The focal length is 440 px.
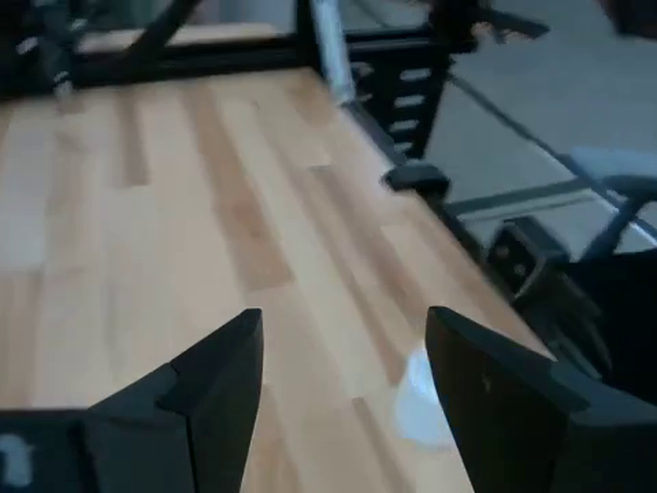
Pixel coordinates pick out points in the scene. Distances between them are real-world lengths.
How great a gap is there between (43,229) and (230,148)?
190mm

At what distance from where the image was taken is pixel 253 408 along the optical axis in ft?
0.304

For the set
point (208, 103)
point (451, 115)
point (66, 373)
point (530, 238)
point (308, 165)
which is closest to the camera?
point (66, 373)

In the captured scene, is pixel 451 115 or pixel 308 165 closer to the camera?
pixel 308 165

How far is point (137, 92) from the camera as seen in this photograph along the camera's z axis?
53.2cm

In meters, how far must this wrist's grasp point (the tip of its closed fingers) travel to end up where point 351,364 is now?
0.183

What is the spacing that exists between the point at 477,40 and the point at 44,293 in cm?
67.4

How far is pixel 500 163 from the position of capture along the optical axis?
210.0 cm

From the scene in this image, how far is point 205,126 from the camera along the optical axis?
1.590 feet

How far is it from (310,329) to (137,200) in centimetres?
20.1

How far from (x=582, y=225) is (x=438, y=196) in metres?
1.659

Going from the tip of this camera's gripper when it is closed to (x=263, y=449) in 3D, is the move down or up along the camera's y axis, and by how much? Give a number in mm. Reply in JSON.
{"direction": "down", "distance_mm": 91}

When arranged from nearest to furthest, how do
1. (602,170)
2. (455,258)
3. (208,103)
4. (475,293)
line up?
(475,293), (455,258), (208,103), (602,170)

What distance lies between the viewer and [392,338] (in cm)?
30.1

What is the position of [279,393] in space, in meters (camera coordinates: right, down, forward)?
(-0.029, 0.089, 0.265)

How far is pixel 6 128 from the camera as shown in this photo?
1.479 ft

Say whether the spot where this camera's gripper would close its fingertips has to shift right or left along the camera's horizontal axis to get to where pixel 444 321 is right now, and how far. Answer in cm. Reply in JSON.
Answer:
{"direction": "right", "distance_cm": 1.9}

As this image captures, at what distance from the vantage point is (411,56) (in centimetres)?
65.8

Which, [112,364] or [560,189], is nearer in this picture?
[112,364]

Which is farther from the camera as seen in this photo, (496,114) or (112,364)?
(496,114)

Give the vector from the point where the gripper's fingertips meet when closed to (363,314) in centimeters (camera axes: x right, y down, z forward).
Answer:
(1.9, 2.8, 20.5)

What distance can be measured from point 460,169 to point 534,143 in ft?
1.695

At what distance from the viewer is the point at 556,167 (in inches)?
82.89

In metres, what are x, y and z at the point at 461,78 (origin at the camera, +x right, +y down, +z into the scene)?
(0.814, -1.026, 2.749)

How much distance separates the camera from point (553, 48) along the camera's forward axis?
326.8 cm

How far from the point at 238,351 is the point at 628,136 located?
9.328 feet

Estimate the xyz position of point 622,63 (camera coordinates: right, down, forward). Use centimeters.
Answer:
(201.8, -125.8, 312.0)
